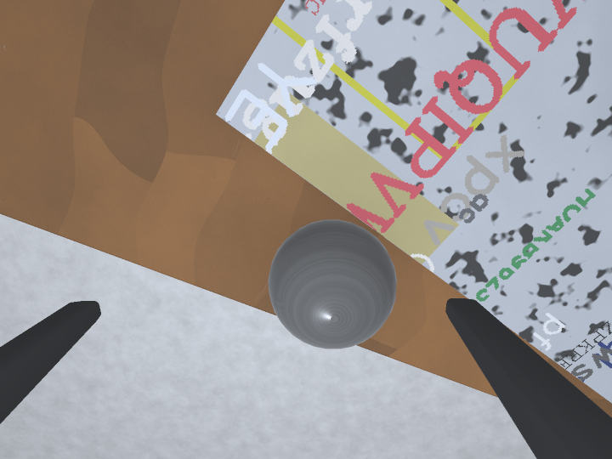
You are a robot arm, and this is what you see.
fingertips to the ball	4.2 cm
distance, fingertips to point (434, 304)	12.9 cm
point (315, 159) relative offset (hand frame)	right 1.3 cm; up 2.7 cm; forward 8.8 cm
point (61, 184) lateral side relative to the gripper	left
forward gap from the jaw tips along the approach axis to point (61, 184)	9.3 cm
EE vertical move in image to aim at point (61, 184)	up
